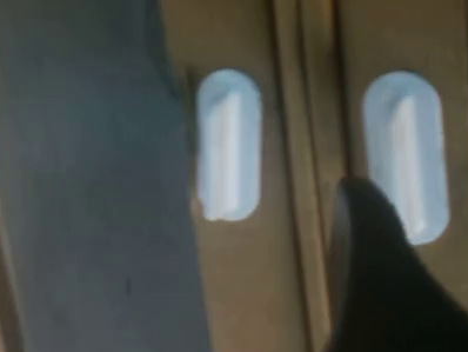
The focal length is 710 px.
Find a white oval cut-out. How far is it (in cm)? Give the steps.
Location: (402, 114)
Endpoints: (368, 161), (444, 155)
Apparent size = sqrt((444 - 368)^2 + (161 - 155)^2) = 76 px
Actual size: about 1.6 cm
Distance from the camera = focal length * actual size / apparent size = 710 * 1.6 / 76 = 14.9 cm
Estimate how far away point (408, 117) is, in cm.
15.5
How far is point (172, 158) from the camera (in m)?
0.191
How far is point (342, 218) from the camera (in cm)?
10.7
